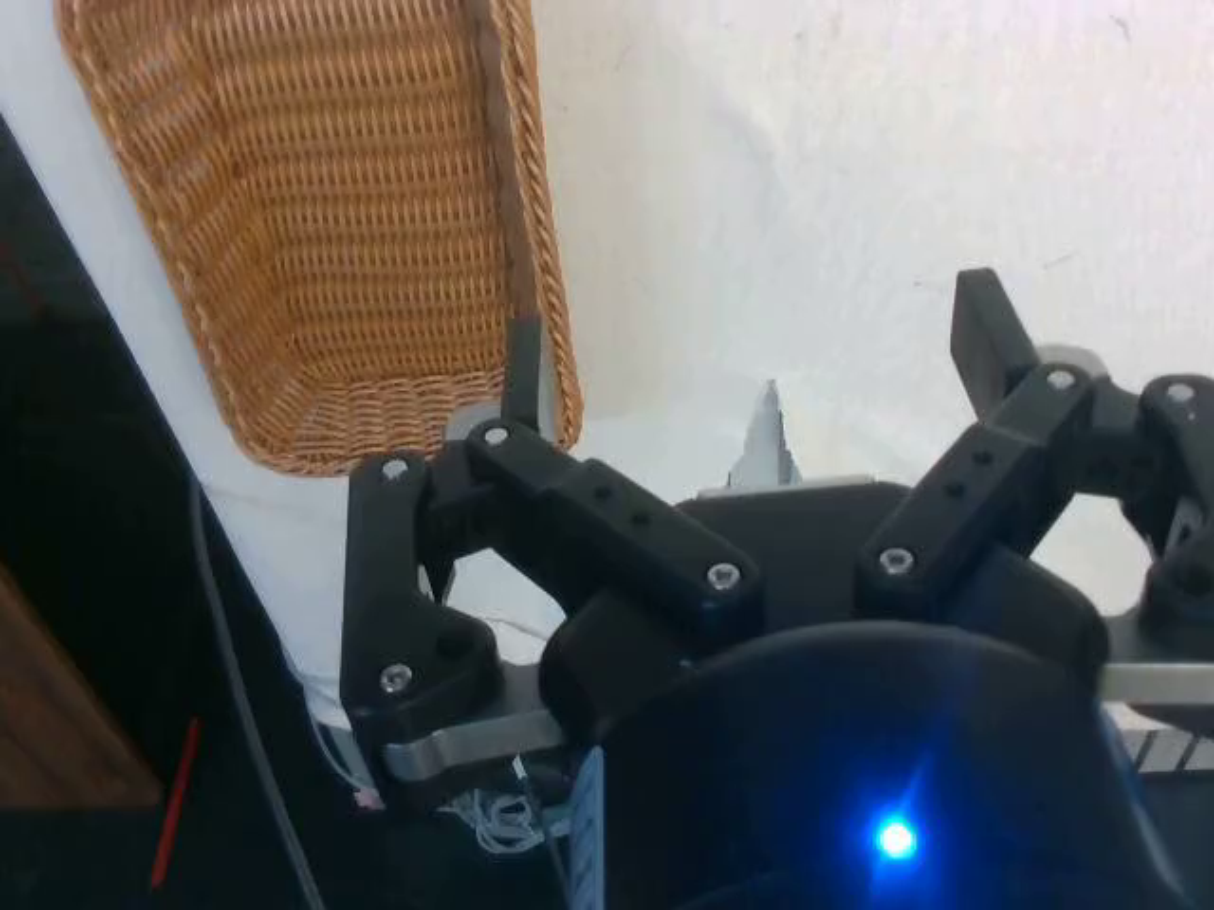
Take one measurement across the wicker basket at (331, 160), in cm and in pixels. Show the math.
Actual size: about 18.6 cm
Edges: (157, 243), (546, 192)
Size in pixels = sqrt((546 - 157)^2 + (243 - 192)^2) = 392 px
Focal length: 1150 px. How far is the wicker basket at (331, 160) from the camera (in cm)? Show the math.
Distance from the camera = focal length * actual size / size in pixels = 1150 * 18.6 / 392 = 54.6 cm
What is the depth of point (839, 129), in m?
0.572
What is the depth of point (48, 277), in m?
1.588
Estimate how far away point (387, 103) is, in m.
0.543
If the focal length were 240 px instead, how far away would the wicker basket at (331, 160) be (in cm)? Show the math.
Distance from the camera = focal length * actual size / size in pixels = 240 * 18.6 / 392 = 11.4 cm
